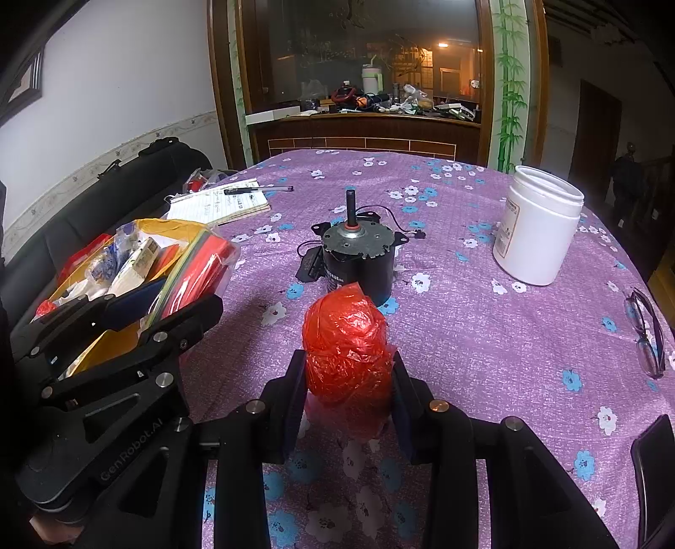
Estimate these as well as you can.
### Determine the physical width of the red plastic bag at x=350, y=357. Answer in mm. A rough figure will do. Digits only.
36

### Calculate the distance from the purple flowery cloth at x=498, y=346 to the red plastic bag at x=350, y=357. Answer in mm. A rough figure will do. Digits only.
137

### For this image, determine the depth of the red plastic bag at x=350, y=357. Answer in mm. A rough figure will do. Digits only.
100

